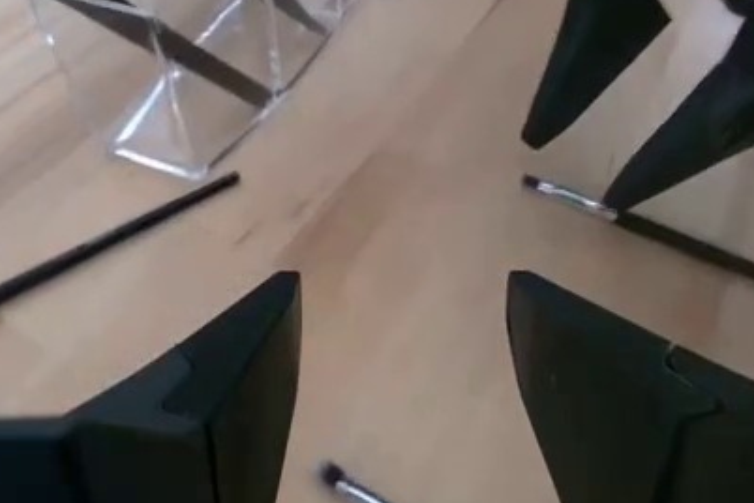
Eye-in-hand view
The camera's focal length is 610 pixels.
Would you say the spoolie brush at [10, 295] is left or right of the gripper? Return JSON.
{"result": "left"}
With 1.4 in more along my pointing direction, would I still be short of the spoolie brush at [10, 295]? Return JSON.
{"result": true}
